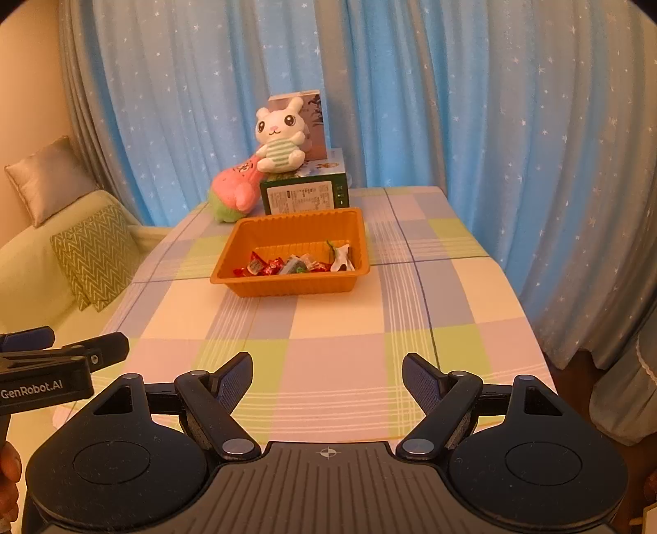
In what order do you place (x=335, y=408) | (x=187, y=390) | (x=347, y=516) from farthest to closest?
(x=335, y=408) > (x=187, y=390) > (x=347, y=516)

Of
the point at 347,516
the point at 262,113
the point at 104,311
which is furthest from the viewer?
the point at 104,311

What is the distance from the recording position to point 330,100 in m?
0.784

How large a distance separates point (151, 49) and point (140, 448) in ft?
4.742

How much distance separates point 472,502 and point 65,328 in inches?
62.09

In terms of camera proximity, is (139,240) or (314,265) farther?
(139,240)

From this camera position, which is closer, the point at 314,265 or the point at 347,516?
the point at 347,516

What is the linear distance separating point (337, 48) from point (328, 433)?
35.35 inches

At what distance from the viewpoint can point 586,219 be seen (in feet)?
2.532

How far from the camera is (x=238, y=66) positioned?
2.778 ft

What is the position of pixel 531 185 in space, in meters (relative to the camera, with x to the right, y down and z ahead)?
(0.654, -0.315, 0.794)

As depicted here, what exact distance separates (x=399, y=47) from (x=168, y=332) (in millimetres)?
957

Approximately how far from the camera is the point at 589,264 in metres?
0.840

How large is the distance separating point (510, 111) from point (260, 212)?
797mm

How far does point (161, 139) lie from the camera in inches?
44.62

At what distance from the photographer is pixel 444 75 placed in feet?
2.280

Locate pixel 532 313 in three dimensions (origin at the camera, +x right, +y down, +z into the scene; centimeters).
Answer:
(89.5, 13.0, 112.2)

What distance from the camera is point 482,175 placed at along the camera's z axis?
87.3cm

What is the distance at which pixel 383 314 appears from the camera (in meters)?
0.491

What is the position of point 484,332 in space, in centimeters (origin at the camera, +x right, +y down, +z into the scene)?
(24.2, 7.5, 42.7)

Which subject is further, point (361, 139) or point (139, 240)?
point (139, 240)

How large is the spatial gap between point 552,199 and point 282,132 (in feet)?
2.897

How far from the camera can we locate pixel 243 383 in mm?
113
